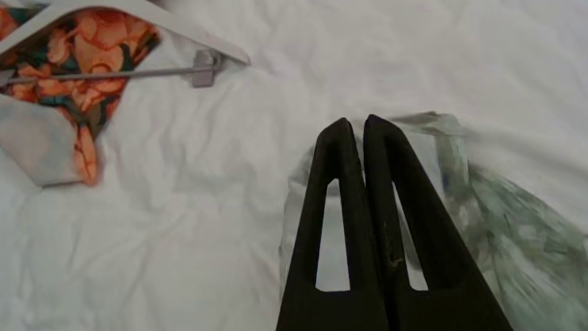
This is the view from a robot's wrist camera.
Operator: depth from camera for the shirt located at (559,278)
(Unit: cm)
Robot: The shirt located at (559,278) sits about 38.2 cm away.
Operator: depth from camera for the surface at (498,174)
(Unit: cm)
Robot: The surface at (498,174) sits about 46.0 cm away.
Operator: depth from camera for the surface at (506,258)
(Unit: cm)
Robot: The surface at (506,258) sits about 39.9 cm away.
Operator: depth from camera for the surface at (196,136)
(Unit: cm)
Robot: The surface at (196,136) sits about 61.3 cm away.
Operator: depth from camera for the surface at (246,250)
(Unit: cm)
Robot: The surface at (246,250) sits about 51.1 cm away.
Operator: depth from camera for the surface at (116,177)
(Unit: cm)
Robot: The surface at (116,177) sits about 61.9 cm away.
